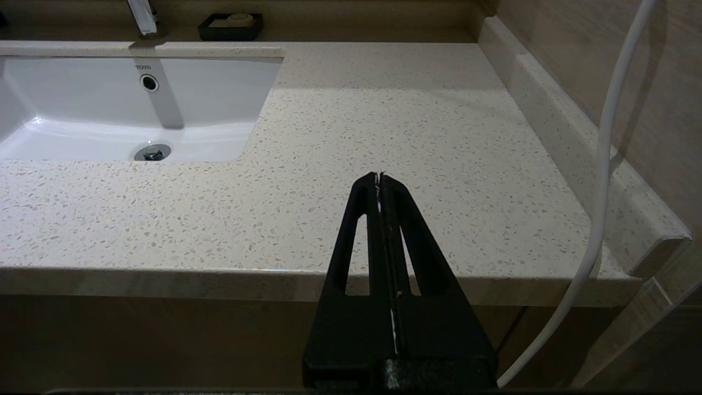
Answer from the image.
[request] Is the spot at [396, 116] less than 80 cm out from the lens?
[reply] Yes
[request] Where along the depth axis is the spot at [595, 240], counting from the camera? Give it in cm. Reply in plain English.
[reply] Relative to the camera, the spot at [595, 240] sits at a depth of 23.3 cm.
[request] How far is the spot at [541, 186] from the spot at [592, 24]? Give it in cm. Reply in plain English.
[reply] The spot at [541, 186] and the spot at [592, 24] are 14.5 cm apart.
